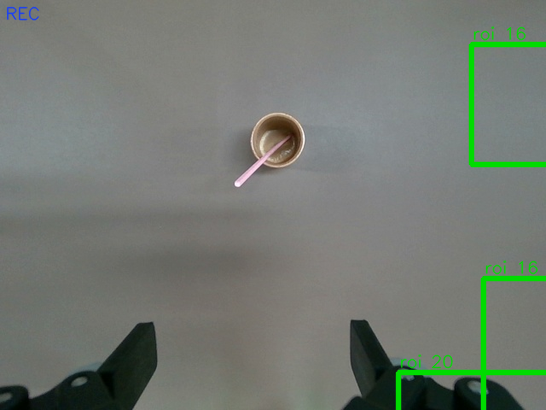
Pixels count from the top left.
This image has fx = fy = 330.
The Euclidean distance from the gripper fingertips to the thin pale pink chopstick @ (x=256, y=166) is fourteen inches.
